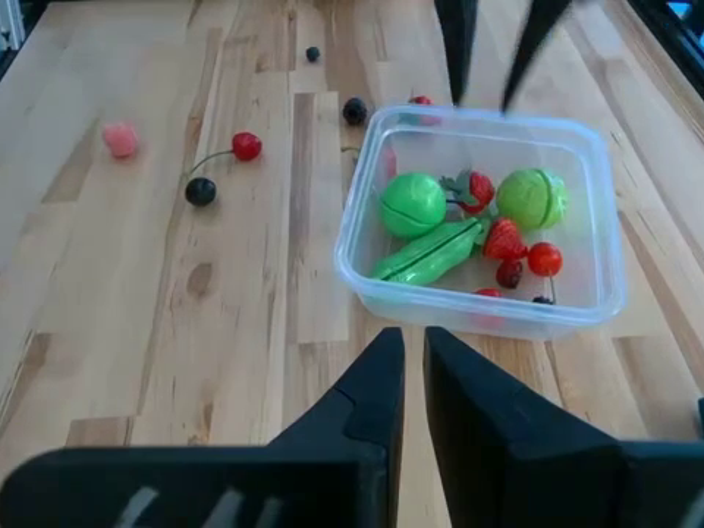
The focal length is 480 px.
From where this photo was taken, how far away is pixel (157,348)? Tell me briefly.
Looks like 33.0 centimetres.

From where this photo was taken, how far away is pixel (12,135)? Tell me briefly.
Looks like 46.5 centimetres.

From where this photo was taken, how far away is pixel (577,317)? Tell me briefly.
Looks like 27.8 centimetres.

From where this photo was taken, how far away is pixel (625,263)? Tell me briefly.
Looks like 37.0 centimetres.

From where this photo was taken, how far away is pixel (217,101)? Tell me briefly.
Looks like 49.1 centimetres.

